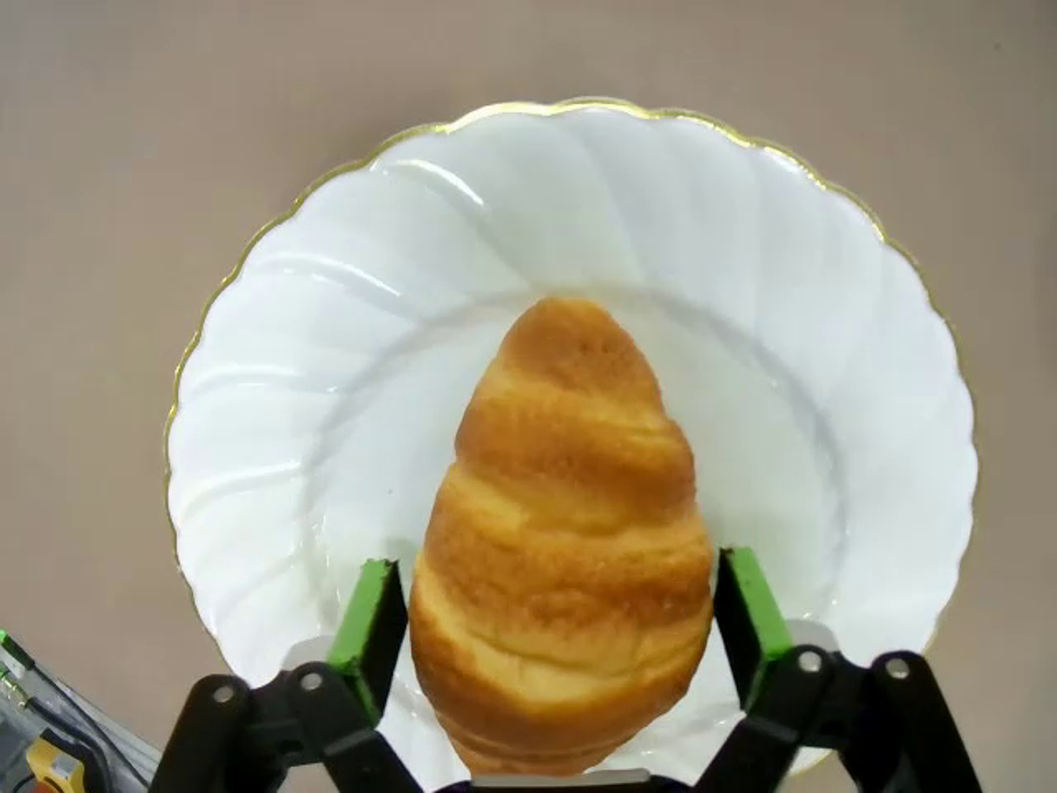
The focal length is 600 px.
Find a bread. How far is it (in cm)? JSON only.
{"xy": [562, 547], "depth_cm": 10.8}
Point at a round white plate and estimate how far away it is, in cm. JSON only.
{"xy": [332, 331], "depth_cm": 12.9}
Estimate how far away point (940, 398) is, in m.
0.12
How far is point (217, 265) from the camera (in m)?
0.14
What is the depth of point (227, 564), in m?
0.15
